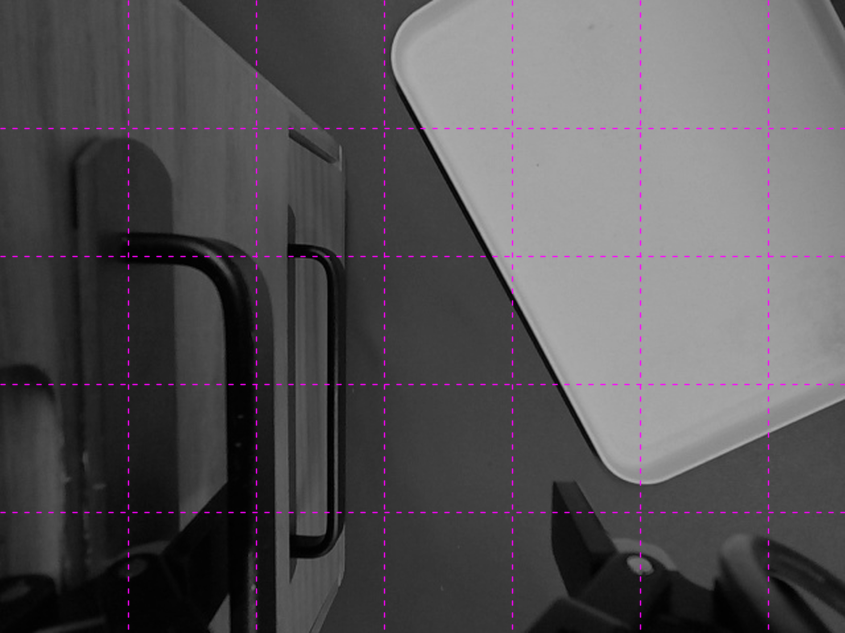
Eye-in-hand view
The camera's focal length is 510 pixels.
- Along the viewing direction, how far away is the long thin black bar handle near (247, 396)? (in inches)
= 4.7
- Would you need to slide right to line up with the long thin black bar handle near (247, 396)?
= no
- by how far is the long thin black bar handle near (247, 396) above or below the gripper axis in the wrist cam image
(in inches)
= 1.5 up
